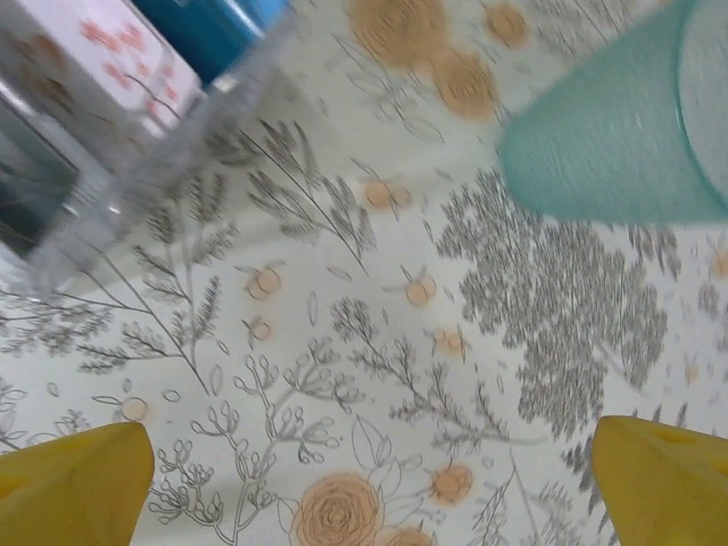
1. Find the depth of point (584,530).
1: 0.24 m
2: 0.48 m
1: 0.24 m
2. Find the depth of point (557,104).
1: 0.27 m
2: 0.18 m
2: 0.18 m
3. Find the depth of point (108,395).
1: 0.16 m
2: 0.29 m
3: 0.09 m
1: 0.16 m
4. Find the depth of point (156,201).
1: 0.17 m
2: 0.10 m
1: 0.17 m
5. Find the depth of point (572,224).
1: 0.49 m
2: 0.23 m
2: 0.23 m
